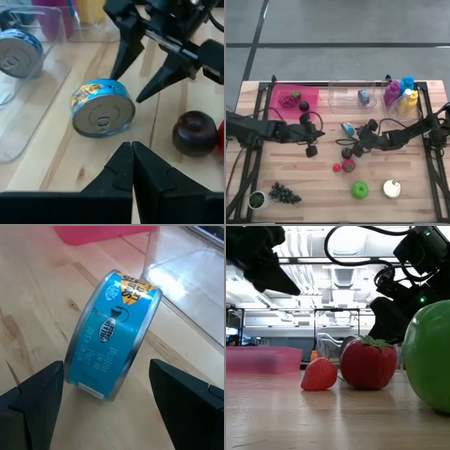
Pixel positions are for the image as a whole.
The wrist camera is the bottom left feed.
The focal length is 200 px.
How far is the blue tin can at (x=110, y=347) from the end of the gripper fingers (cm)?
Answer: 1.4
